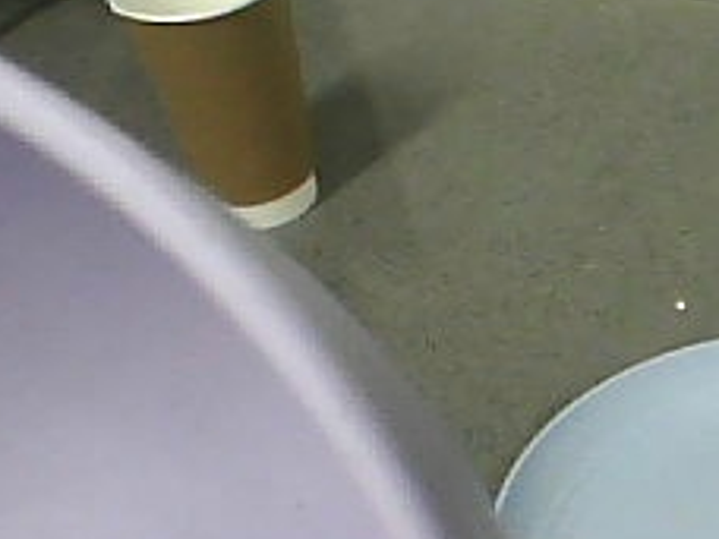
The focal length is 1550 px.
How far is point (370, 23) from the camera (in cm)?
100.2
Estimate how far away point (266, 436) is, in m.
0.138
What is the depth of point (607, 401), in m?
0.642
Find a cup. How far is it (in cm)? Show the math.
Location: (206, 11)
Opposite edges: (168, 114), (297, 48)
Span in pixels = sqrt((297 - 168)^2 + (114 - 48)^2) = 145 px
Real span: about 7.2 cm
Distance from the camera = focal length * real span / span in pixels = 1550 * 7.2 / 145 = 77.0 cm
